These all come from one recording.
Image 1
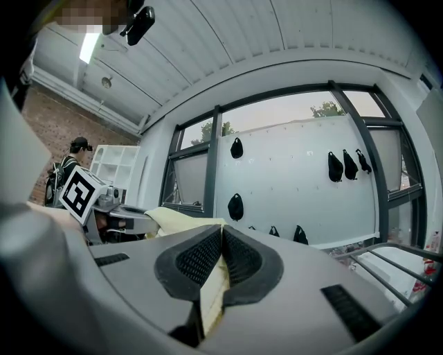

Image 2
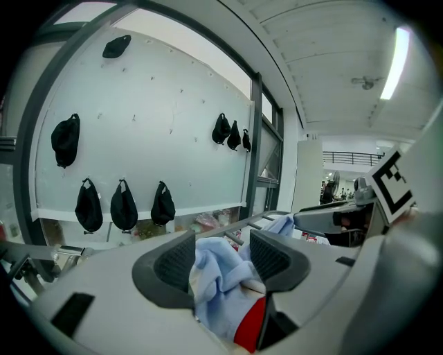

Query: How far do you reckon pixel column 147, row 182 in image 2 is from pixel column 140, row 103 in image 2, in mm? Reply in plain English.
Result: The distance from pixel column 147, row 182 in image 2 to pixel column 140, row 103 in image 2 is 447 mm.
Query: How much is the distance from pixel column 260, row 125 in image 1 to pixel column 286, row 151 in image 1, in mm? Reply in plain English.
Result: Measured in 3D, the distance from pixel column 260, row 125 in image 1 to pixel column 286, row 151 in image 1 is 438 mm.
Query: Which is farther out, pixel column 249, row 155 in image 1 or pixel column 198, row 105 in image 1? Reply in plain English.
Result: Of pixel column 249, row 155 in image 1 and pixel column 198, row 105 in image 1, the camera is farther from pixel column 198, row 105 in image 1.
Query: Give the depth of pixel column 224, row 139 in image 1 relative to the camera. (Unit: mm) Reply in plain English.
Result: Along the camera's viewing axis, pixel column 224, row 139 in image 1 is 1286 mm out.
